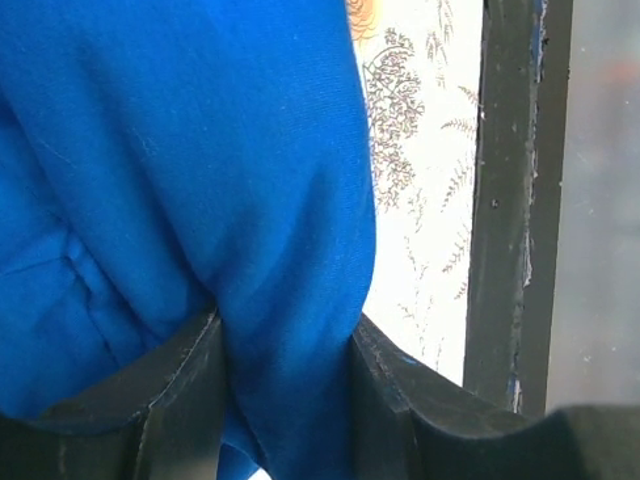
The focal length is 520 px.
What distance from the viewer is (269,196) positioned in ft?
0.390

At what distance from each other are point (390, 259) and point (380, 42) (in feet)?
0.307

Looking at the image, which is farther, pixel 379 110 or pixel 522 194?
pixel 522 194

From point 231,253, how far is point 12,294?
0.054 m

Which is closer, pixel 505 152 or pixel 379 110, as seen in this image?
pixel 379 110

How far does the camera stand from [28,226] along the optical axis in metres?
0.121

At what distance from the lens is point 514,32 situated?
320mm

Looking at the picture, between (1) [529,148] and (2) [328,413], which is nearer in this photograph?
(2) [328,413]

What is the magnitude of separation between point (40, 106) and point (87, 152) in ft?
0.045

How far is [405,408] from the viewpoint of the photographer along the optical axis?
7.6cm

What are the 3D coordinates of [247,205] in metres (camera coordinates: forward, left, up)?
(0.118, 0.017, 0.008)

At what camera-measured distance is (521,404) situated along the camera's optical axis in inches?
13.67

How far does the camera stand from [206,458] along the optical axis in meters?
0.105

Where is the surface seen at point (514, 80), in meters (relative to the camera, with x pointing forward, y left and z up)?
(0.322, -0.118, 0.097)

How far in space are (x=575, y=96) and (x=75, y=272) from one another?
1.271 ft

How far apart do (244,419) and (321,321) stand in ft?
0.121

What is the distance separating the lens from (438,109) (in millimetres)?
258

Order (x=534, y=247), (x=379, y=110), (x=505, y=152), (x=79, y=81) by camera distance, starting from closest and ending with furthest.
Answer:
1. (x=79, y=81)
2. (x=379, y=110)
3. (x=505, y=152)
4. (x=534, y=247)

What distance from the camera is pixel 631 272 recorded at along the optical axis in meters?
0.545

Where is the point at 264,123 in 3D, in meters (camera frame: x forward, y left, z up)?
(0.118, 0.013, 0.026)

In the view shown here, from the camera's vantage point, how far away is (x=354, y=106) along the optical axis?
12.7 cm

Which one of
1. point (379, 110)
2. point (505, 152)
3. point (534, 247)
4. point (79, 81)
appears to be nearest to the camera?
point (79, 81)

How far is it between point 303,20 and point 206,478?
0.105 meters
